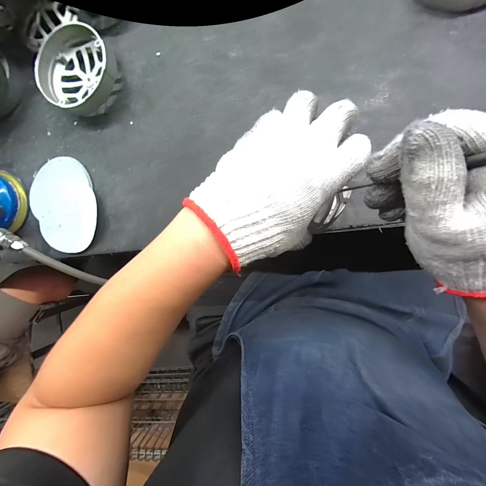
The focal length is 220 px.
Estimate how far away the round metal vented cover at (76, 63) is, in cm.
34.6
